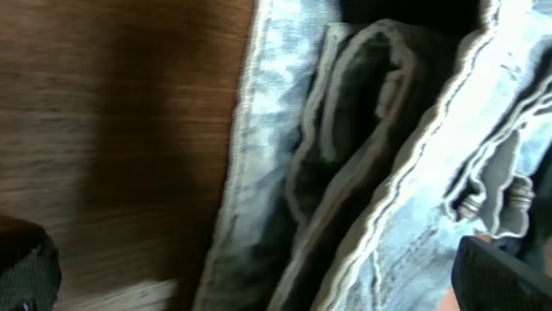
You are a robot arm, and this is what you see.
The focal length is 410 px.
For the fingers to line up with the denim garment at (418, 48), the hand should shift 4.2 cm right.
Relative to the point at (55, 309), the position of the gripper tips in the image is higher.
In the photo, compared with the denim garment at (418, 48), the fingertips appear lower.
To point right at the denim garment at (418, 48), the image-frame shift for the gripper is up.
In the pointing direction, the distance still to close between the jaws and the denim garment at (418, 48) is 3.1 cm.
